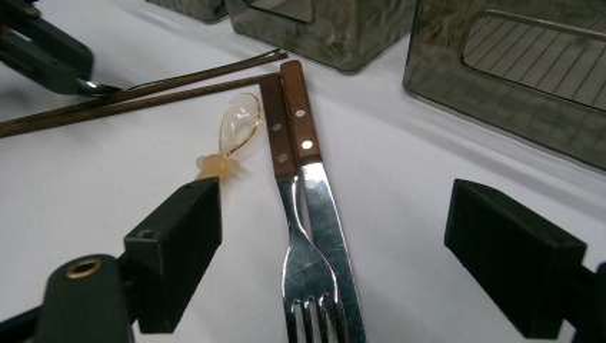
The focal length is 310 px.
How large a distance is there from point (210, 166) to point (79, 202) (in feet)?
0.276

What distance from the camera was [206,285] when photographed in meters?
0.141

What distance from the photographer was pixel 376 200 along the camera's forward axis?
15.9cm

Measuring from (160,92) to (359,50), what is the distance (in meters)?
0.161

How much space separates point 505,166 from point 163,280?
0.170 metres

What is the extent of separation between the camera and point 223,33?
1.007ft

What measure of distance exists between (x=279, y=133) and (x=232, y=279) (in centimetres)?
8.8

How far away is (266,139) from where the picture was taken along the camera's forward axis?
0.198m

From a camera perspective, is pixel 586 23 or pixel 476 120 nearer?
pixel 586 23

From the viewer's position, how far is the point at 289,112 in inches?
7.89

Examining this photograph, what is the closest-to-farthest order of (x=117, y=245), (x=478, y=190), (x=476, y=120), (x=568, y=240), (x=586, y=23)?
(x=568, y=240) → (x=478, y=190) → (x=586, y=23) → (x=117, y=245) → (x=476, y=120)

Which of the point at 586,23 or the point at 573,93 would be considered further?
the point at 573,93

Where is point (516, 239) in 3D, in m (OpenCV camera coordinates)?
(0.049, 0.015, 0.070)

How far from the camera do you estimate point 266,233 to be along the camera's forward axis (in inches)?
6.07

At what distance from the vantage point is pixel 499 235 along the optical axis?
7.5 centimetres

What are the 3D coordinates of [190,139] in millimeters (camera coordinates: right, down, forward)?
(-75, -22, 208)

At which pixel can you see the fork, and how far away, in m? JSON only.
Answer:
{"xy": [303, 286], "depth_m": 0.134}

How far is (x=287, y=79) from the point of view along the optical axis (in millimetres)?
217
